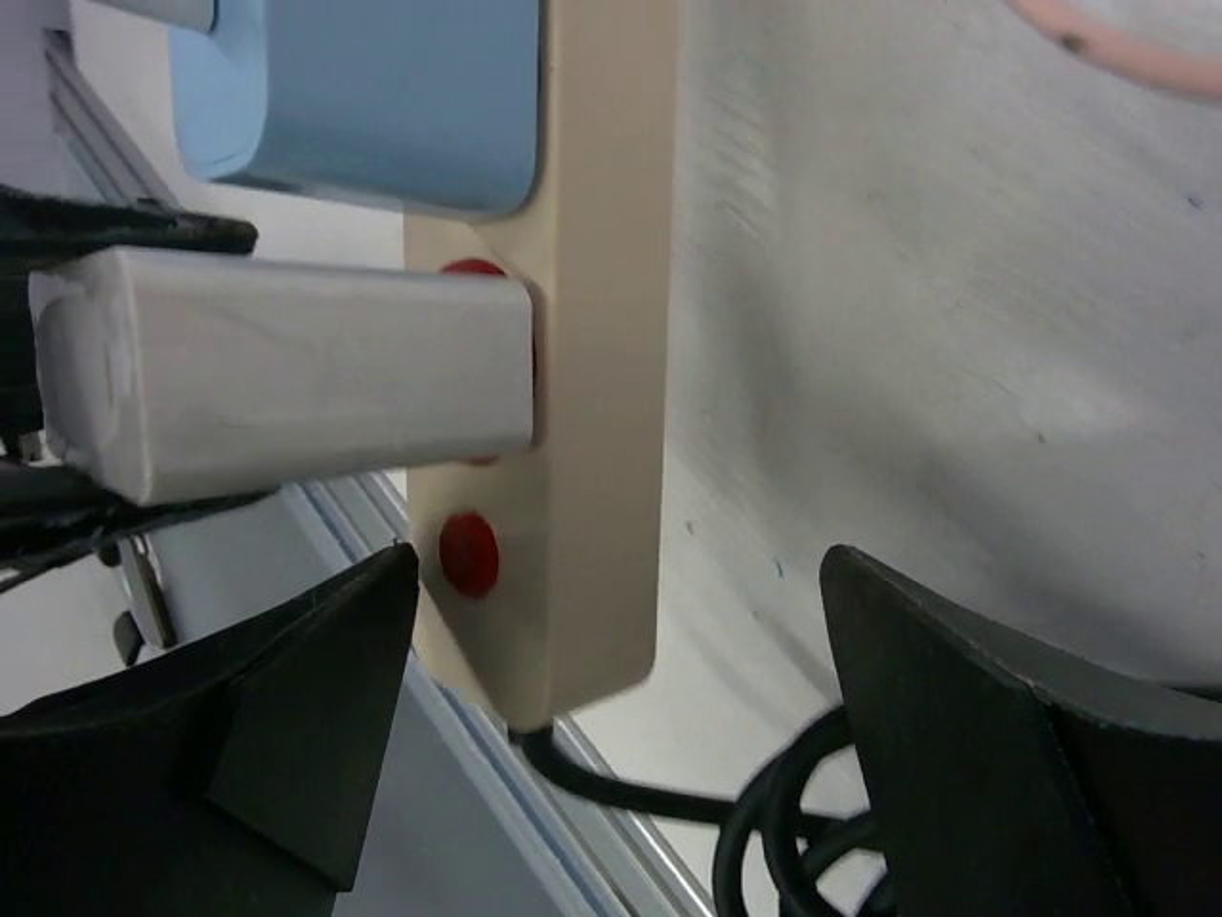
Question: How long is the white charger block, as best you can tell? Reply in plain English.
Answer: The longest measurement of the white charger block is around 6.6cm.

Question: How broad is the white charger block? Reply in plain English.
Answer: The white charger block is approximately 2.7cm in width.

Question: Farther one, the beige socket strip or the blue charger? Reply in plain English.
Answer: Given the beige socket strip and the blue charger, the farther one from the lens is the beige socket strip.

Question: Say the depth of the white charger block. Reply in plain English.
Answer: Along the camera's viewing axis, the white charger block is 8.5cm out.

